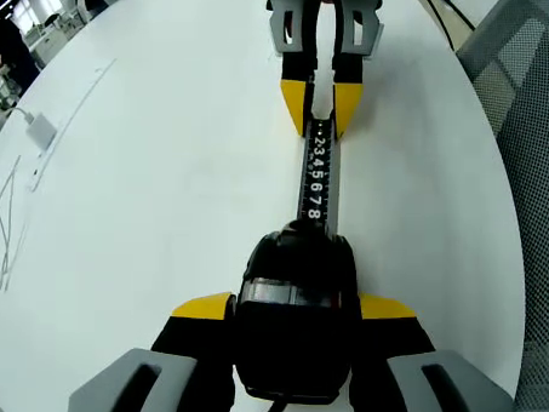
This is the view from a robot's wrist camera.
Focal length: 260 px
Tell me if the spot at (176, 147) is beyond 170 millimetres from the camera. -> Yes
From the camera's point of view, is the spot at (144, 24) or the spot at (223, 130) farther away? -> That's the spot at (144, 24).
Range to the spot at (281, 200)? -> That's 191 millimetres.
